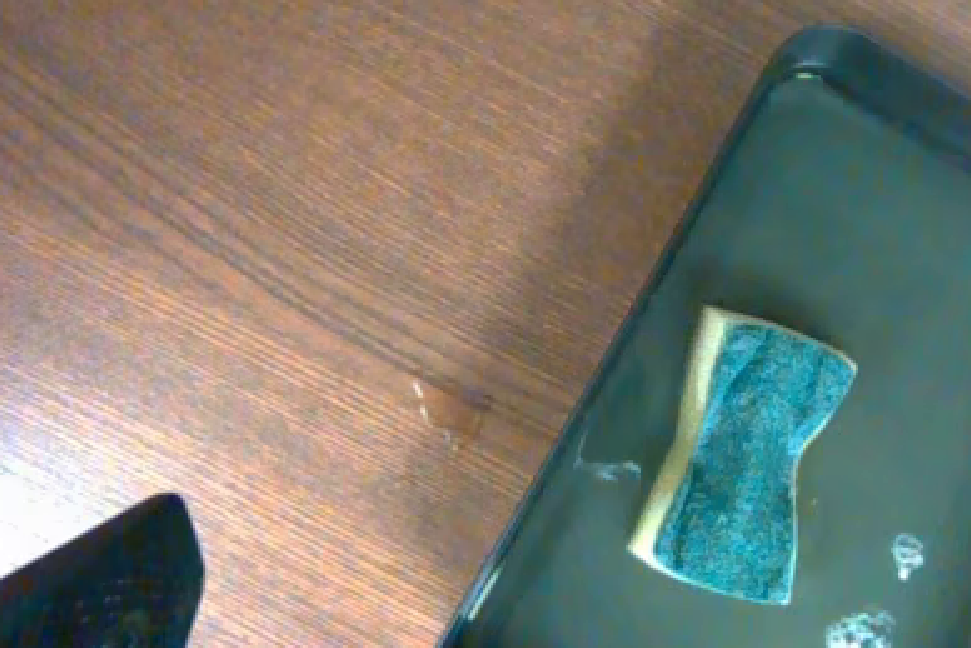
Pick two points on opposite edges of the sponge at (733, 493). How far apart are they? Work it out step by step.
Physical size ≈ 8.9 cm
Opposite edges: (705, 586), (785, 330)
Apparent size = √((785 − 705)² + (586 − 330)²) = 268 px
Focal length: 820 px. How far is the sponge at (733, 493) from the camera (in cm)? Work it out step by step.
Depth = focal length × physical size ÷ apparent size = 820 × 8.9 ÷ 268 = 27.2 cm
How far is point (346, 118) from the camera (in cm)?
30.7
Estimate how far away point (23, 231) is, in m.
0.295
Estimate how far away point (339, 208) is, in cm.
30.4
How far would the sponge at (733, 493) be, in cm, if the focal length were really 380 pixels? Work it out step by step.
Depth = focal length × physical size ÷ apparent size = 380 × 8.9 ÷ 268 = 12.6 cm
